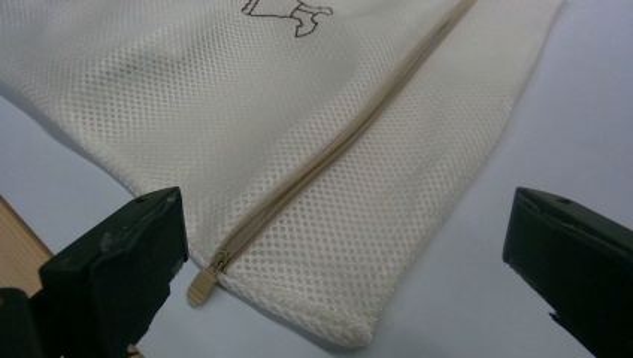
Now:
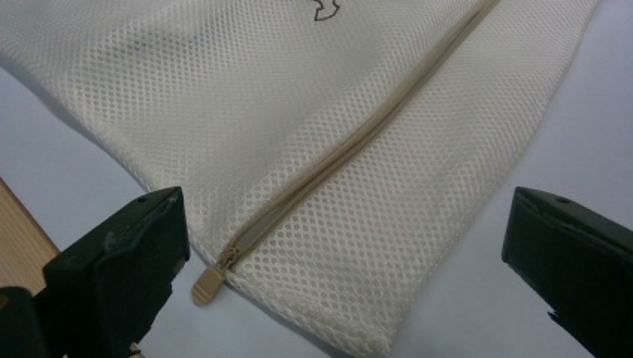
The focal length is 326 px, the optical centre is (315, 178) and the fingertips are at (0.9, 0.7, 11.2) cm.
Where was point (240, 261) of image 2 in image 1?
[231, 263]
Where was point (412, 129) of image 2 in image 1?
[389, 133]
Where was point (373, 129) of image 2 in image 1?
[353, 134]
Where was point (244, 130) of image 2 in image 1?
[231, 142]
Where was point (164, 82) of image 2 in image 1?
[156, 102]
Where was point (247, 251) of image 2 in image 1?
[237, 253]
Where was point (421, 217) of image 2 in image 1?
[399, 213]
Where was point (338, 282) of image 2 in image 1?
[322, 278]
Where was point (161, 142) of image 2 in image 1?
[155, 157]
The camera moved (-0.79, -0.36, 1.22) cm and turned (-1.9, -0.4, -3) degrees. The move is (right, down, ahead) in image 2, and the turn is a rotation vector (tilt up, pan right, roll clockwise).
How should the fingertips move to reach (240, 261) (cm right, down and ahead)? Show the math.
Match in image 1: (231, 263)
Lens distortion: small
With the camera's turn undone = (231, 263) rotated by (1.9, 0.4, 3) degrees = (230, 247)
Shift in y = 247 − 261 = -14 px
Pixels from centre = 247 − 178 = 69 px
Depth = (focal length × move down − pixels from centre × move ahead) / shift = (326 × (-0.36) − 69 × 1.22) / (-14) = (-117.36 − 84.18) / (-14) = -201.54 / (-14) = 14.4 cm
Right of the camera = (x − centre x) × depth / focal length = (240 − 315) × 14.4 / 326 = -3.3 cm
Down from the camera = (y − centre y) × depth / focal length = (261 − 178) × 14.4 / 326 = 3.7 cm
From the fingertips = (right, down, depth) − fingertips = (-3.3, 3.7, 14.4) − (0.9, 0.7, 11.2) = (-4.2, 3.0, 3.2) cm
Between the fingers? no
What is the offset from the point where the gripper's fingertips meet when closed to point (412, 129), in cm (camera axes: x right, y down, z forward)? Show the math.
Match in image 1: (389, 133)
Lens distortion: small
With the camera's turn undone = (389, 133) rotated by (1.9, 0.4, 3) degrees = (394, 126)
Shift in x = 394 − 412 = -18 px
Pixels from centre = 394 − 315 = 79 px
Depth = (focal length × move right − pixels from centre × move ahead) / shift = (326 × (-0.79) − 79 × 1.22) / (-18) = (-257.54 − 96.38) / (-18) = -353.92 / (-18) = 19.7 cm
Right of the camera = (x − centre x) × depth / focal length = (412 − 315) × 19.7 / 326 = 5.9 cm
Down from the camera = (y − centre y) × depth / focal length = (129 − 178) × 19.7 / 326 = -3.0 cm
From the fingertips = (right, down, depth) − fingertips = (5.9, -3.0, 19.7) − (0.9, 0.7, 11.2) = (5.0, -3.7, 8.5) cm
Between the fingers? no
